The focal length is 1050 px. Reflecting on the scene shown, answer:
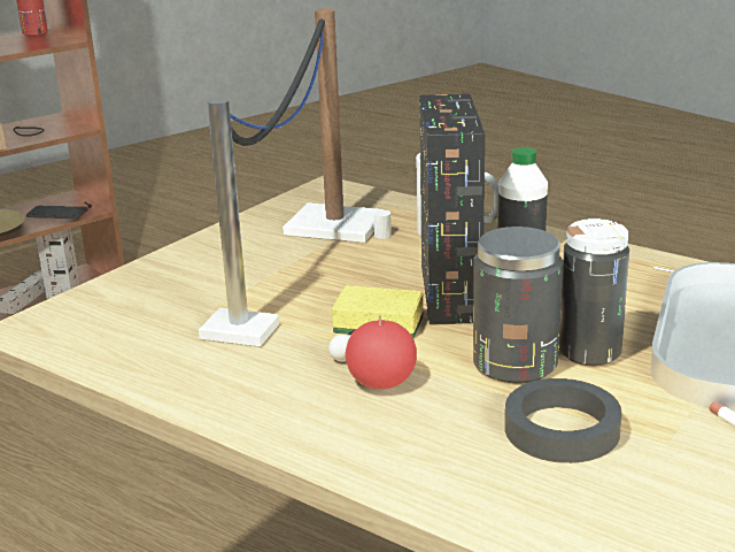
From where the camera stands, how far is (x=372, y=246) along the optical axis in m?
1.359

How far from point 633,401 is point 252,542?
3.769 ft

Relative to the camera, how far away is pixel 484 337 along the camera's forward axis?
3.367 feet

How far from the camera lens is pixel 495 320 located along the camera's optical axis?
3.305 feet

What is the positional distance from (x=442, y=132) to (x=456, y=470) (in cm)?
35.4

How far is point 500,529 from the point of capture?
0.832m

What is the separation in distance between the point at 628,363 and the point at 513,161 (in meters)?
0.326

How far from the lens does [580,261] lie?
1.013 meters

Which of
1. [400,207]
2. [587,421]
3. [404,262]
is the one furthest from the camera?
[400,207]

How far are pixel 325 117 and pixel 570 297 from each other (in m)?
0.459

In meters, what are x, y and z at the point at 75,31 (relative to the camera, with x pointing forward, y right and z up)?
(2.735, -0.752, 0.628)

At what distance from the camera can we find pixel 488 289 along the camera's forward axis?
3.281 feet

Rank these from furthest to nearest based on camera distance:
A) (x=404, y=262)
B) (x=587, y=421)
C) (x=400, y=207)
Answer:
(x=400, y=207)
(x=404, y=262)
(x=587, y=421)

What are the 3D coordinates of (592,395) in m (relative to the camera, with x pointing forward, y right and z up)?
(0.967, 0.208, -0.110)

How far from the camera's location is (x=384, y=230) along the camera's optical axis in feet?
4.516

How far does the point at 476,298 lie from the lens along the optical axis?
3.363ft

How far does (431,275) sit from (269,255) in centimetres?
29.0

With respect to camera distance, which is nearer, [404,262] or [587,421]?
[587,421]

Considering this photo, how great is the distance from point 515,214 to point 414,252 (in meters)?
0.141

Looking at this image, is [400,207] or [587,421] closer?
[587,421]

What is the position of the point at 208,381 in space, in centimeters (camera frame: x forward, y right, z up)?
(106.1, -15.9, -10.5)

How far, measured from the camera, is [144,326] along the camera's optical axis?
117.7cm
